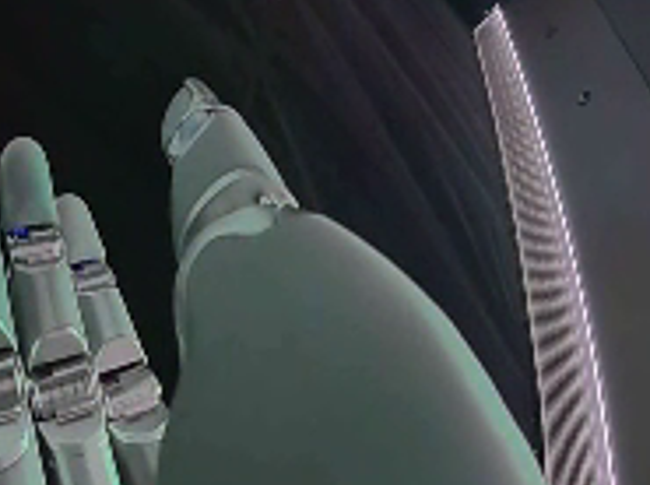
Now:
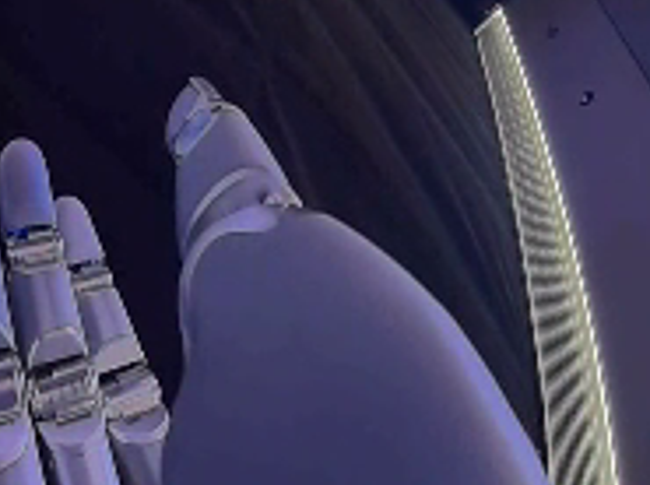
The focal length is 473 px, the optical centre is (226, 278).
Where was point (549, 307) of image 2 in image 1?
[545, 302]
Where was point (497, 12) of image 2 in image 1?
[495, 12]
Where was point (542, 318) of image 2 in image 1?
[539, 313]
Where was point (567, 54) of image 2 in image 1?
[565, 54]
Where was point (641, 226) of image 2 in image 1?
[638, 226]
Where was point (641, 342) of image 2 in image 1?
[638, 342]
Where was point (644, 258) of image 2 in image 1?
[642, 258]
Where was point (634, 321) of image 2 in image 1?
[631, 321]
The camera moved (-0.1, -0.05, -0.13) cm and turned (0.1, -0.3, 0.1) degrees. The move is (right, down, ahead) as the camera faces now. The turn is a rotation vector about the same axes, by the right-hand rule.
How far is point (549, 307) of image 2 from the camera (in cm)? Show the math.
Same point in image 1: (545, 302)
Lens distortion: too large to triangulate
Depth ~ 136.5 cm
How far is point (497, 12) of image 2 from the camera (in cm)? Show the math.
Same point in image 1: (495, 12)
Lens distortion: too large to triangulate
Depth ~ 251.3 cm
